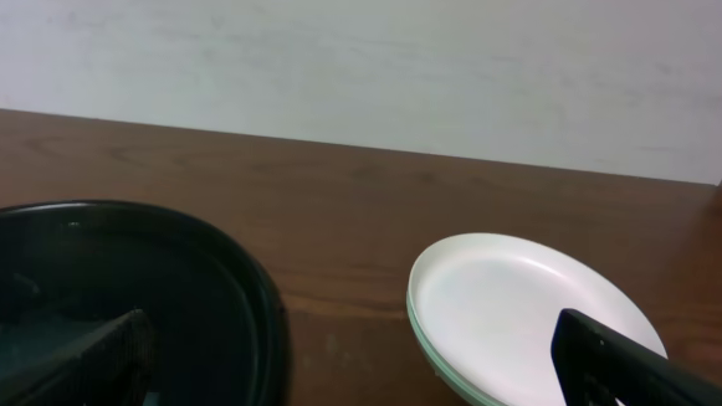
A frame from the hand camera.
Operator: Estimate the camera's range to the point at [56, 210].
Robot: 36.7 cm
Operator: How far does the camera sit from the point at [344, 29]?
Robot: 53.3 cm
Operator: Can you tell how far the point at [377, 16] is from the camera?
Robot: 52.5 cm
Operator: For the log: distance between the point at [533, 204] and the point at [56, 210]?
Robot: 52.6 cm
